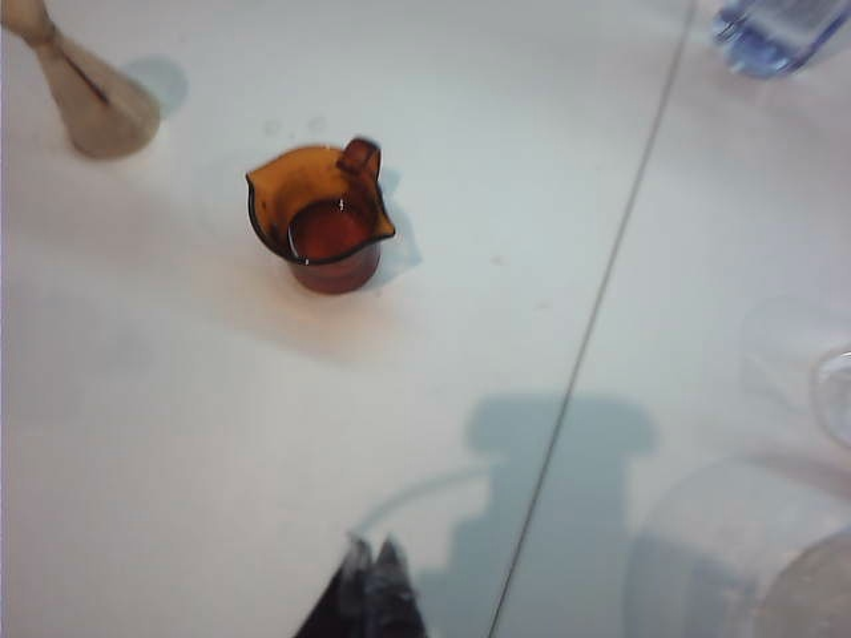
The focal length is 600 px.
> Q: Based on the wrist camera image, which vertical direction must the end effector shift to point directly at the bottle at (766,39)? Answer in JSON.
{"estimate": "up"}
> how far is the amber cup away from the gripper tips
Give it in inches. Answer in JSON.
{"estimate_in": 9.7}
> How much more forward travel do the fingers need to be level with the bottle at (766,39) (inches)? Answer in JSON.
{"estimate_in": 12.7}
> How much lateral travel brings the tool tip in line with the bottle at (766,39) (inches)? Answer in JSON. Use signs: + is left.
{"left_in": -7.6}
